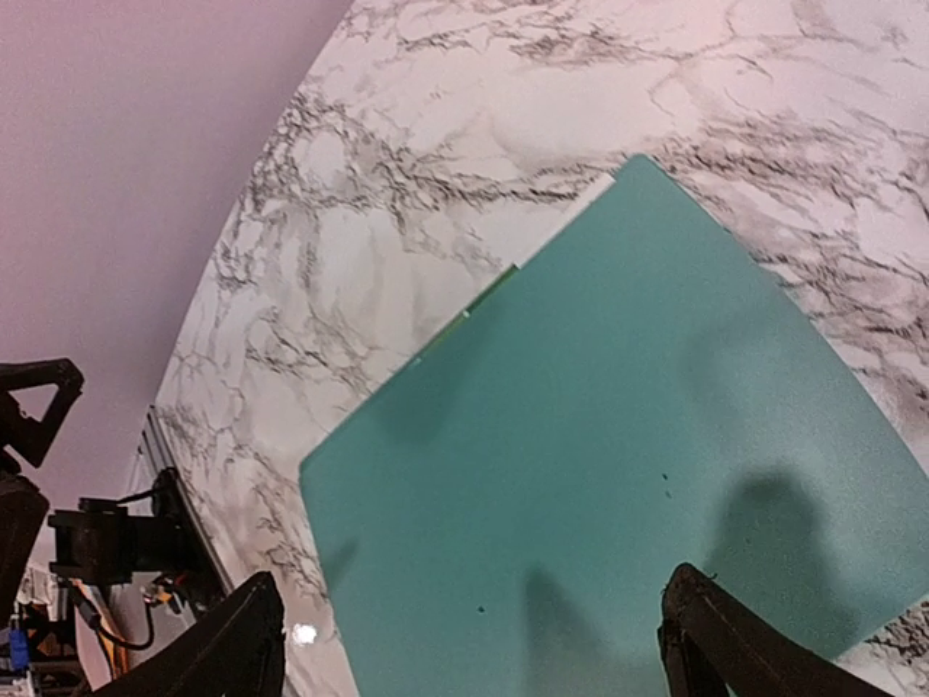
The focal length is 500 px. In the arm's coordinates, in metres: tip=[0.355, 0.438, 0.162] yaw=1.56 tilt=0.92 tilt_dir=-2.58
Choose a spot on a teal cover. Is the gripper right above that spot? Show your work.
Teal cover: at (636, 413)
Spot straight below the gripper: (645, 536)
Error right in the picture ≈ -0.001 m
Error up in the picture ≈ 0.055 m
Picture right, in the arm's axes = (cos(yaw), sin(yaw)) = (cos(1.56), sin(1.56)) = (0.011, 1.000)
Picture up, in the arm's axes = (-sin(yaw), cos(yaw)) = (-1.000, 0.011)
Move = error right × picture right + error up × picture up = -0.001 × (0.011, 1.000) + 0.055 × (-1.000, 0.011) = (-0.055, 0.000) m
New position = tip + move = (0.355, 0.438) + (-0.055, 0.000) = (0.300, 0.438) m
Distance to move = √((-0.055)² + 0.000²) = 0.055 m
Lined up (within 0.02 m)? 0.055 ≥ 0.02, so no
